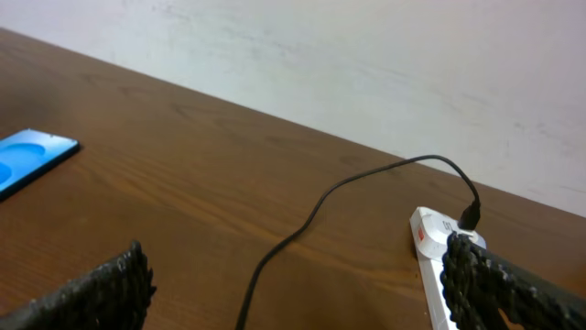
In the gripper's forward direction, the gap from the tips to the phone located at (33,149) measures 252 millimeters.
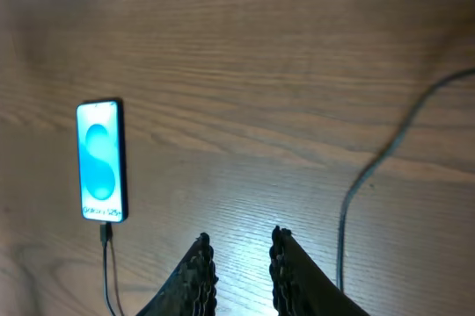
In the gripper's forward direction, the gap from the tips to the phone located at (101,154) measures 267 millimeters.
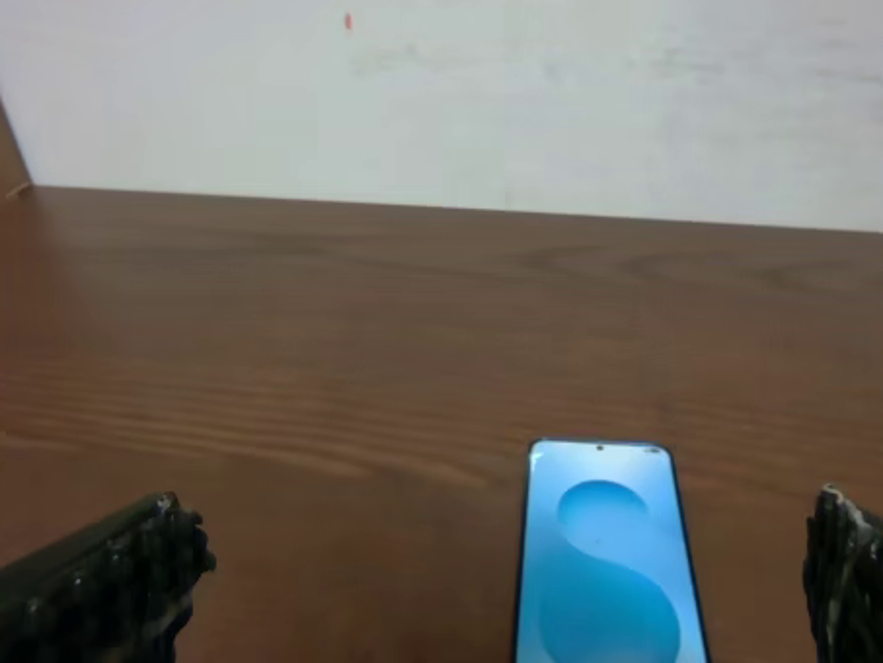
In the gripper's forward direction, the gap from the tips to the phone located at (607,576) measures 120 millimeters.
